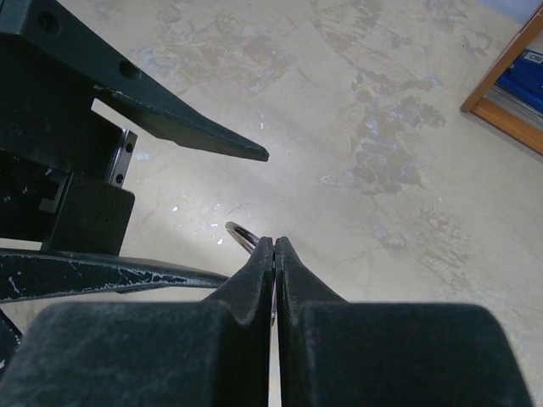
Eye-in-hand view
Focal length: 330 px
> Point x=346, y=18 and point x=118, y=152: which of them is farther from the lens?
point x=346, y=18
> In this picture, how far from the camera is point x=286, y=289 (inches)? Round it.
3 inches
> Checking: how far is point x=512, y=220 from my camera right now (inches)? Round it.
15 inches
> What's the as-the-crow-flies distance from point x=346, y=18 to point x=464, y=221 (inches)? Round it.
12 inches
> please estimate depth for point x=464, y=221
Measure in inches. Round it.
15 inches
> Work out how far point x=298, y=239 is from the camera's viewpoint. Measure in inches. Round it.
15 inches
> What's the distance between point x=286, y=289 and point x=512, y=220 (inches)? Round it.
15 inches
